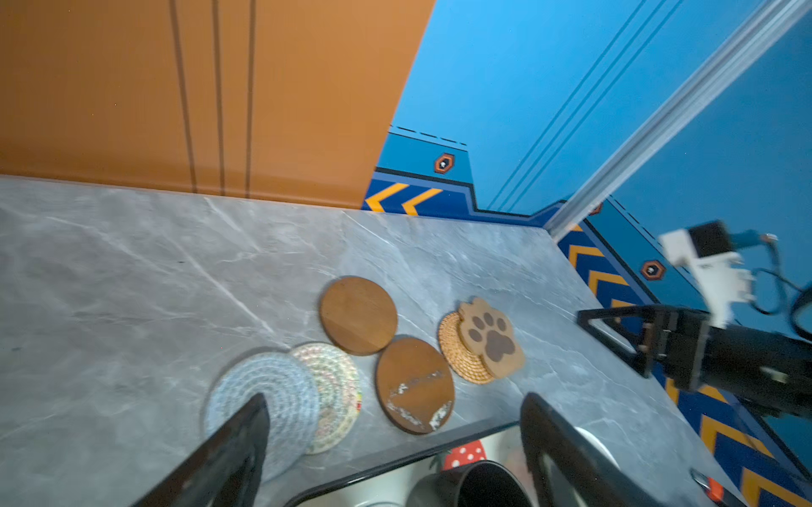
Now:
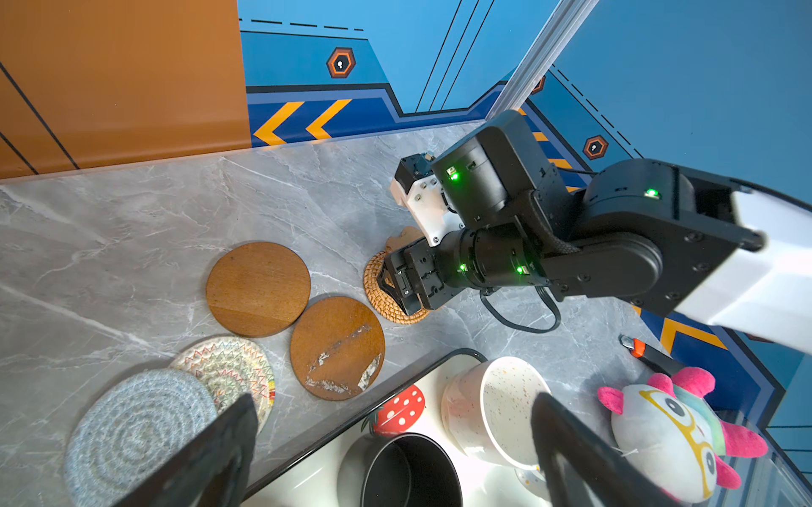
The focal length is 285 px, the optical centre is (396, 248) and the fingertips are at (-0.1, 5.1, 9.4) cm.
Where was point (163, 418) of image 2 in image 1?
[280, 394]
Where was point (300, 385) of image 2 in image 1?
[380, 407]
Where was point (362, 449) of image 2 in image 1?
[432, 480]
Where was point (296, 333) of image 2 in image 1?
[382, 360]
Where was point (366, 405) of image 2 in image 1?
[433, 446]
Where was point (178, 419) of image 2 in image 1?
[290, 399]
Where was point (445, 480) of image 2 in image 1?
out of view
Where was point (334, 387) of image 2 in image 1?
[409, 417]
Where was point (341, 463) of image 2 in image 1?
[410, 493]
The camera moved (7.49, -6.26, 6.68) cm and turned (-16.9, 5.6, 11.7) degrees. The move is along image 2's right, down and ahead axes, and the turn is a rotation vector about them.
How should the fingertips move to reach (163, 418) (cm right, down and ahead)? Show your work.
In image 1: (280, 394)
Lens distortion: small
Corrected for the turn = (280, 394) rotated by (16.9, -5.6, -11.7) degrees = (283, 324)
Parallax in x = 283 - 163 = 120 px
Pixels from centre = 283 - 396 = -113 px
Depth = (focal length * move right - pixels from centre * move ahead) / parallax = (285 * 7.49 - (-113) * 6.68) / 120 = (2134.65 - (-754.84)) / 120 = 2889.49 / 120 = 24.1 cm
Right of the camera ≈ -19.7 cm
Down from the camera ≈ 13.5 cm
From the fingertips = (right, down, depth) - fingertips = (-19.7, 13.5, 24.1) - (-0.1, 5.1, 9.4) = (-19.6, 8.4, 14.7) cm
Between the fingers? no
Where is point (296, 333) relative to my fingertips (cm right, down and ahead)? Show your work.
In image 1: (382, 360)
Lens distortion: small
Corrected for the turn = (382, 360) rotated by (16.9, -5.6, -11.7) degrees = (369, 275)
Parallax in x = 369 - 296 = 73 px
Pixels from centre = 369 - 396 = -27 px
Depth = (focal length * move right - pixels from centre * move ahead) / parallax = (285 * 7.49 - (-27) * 6.68) / 73 = (2134.65 - (-180.36)) / 73 = 2315.01 / 73 = 31.7 cm
Right of the camera ≈ -11.0 cm
Down from the camera ≈ 8.9 cm
From the fingertips = (right, down, depth) - fingertips = (-11.0, 8.9, 31.7) - (-0.1, 5.1, 9.4) = (-10.9, 3.8, 22.3) cm
Between the fingers? no
